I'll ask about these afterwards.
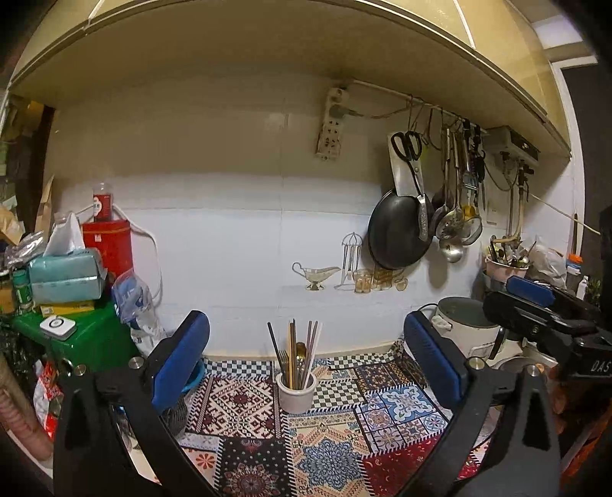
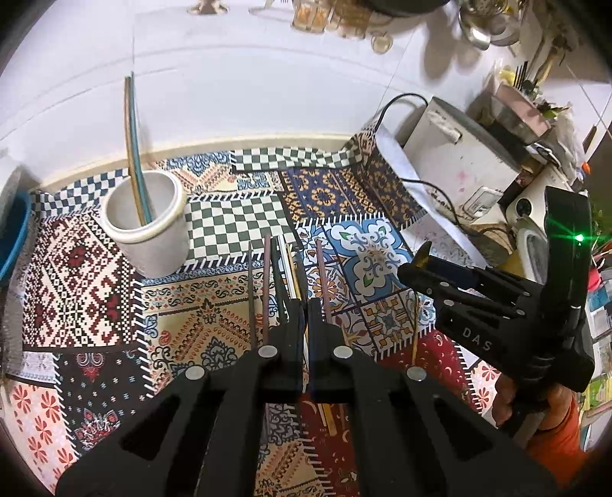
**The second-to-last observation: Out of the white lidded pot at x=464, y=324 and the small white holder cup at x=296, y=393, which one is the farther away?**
the white lidded pot

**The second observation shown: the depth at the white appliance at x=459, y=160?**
about 32.4 cm

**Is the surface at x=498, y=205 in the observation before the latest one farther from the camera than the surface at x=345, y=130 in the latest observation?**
yes

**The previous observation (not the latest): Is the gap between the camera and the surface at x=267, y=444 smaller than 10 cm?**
no

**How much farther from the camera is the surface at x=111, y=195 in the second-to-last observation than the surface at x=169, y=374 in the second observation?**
28.9 cm

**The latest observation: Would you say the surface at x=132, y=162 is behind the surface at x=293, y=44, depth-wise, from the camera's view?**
no

